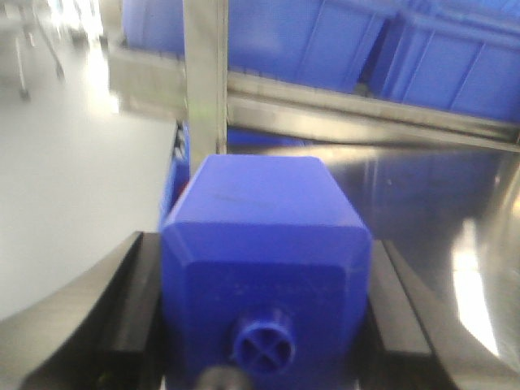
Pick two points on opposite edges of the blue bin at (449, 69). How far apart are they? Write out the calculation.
True size ≈ 15.4 cm
Opposite edges: (442, 109), (458, 24)
Size in pixels = √((458 - 442)² + (109 - 24)²) = 86 px
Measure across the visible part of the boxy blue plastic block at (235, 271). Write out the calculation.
True size ≈ 4.2 cm
Opposite edges: (162, 270), (368, 275)
Size in pixels = √((368 - 162)² + (275 - 270)²) = 206 px
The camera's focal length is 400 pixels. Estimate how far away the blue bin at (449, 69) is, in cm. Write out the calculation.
Distance = focal length × true size / size in pixels = 400 × 15.4 / 86 = 71.6 cm
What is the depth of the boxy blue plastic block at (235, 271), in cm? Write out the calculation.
Distance = focal length × true size / size in pixels = 400 × 4.2 / 206 = 8.2 cm
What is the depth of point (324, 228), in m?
0.079
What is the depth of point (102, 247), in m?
1.460
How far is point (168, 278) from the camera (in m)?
0.082
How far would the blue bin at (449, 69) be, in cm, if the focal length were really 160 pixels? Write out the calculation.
Distance = focal length × true size / size in pixels = 160 × 15.4 / 86 = 28.7 cm
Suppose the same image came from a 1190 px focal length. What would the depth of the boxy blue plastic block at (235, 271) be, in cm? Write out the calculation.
Distance = focal length × true size / size in pixels = 1190 × 4.2 / 206 = 24.3 cm
